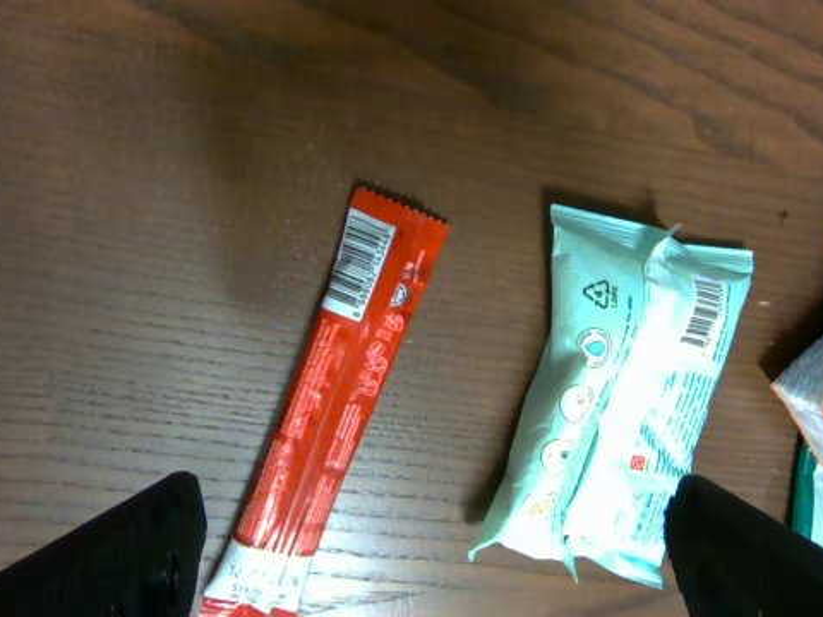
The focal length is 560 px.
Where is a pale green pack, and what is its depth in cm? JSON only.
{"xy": [650, 292], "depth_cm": 18.2}
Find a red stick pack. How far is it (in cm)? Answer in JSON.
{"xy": [390, 245], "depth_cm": 17.9}
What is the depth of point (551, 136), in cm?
19.1
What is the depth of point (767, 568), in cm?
6.9
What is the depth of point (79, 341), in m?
0.172
